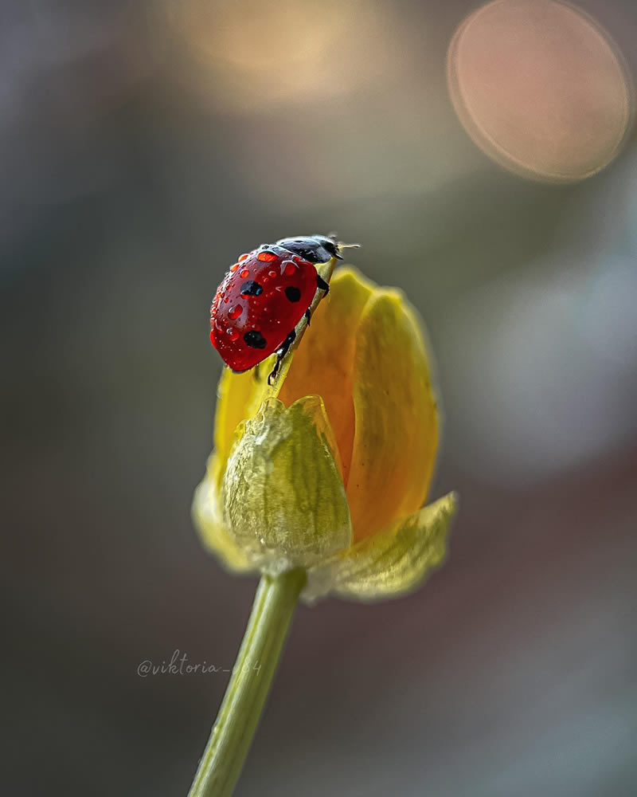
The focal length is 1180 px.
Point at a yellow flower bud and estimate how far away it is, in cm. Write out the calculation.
Pixel: (332, 454)
Opposite edges: (303, 595), (373, 284)
Apparent size = √((373 − 303)² + (595 − 284)²) = 319 px
Real size ≈ 1.4 cm
Depth = focal length × real size ÷ apparent size = 1180 × 1.4 ÷ 319 = 5.2 cm
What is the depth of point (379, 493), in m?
0.050
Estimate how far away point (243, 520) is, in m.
0.049
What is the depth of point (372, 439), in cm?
4.9
